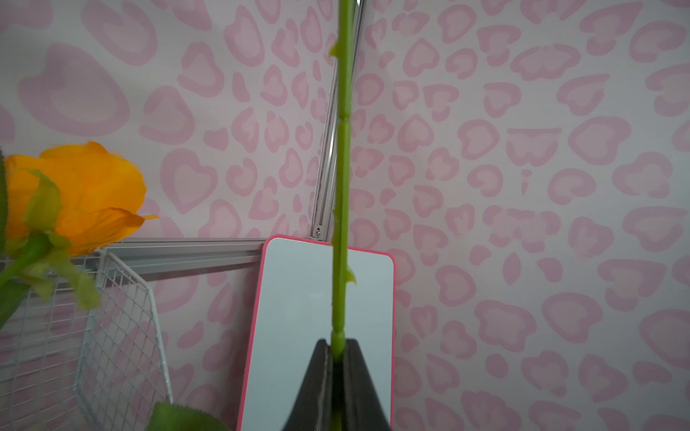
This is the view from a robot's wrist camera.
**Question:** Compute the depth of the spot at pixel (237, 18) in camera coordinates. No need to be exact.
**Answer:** 34 cm.

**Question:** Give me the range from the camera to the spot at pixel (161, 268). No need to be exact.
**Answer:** 26 cm.

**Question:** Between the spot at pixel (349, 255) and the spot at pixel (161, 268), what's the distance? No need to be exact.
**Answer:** 29 cm.

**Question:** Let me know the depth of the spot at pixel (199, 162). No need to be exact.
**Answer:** 33 cm.

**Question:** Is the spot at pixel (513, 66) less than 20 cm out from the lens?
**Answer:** No.

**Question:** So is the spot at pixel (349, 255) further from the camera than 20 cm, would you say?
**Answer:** Yes.

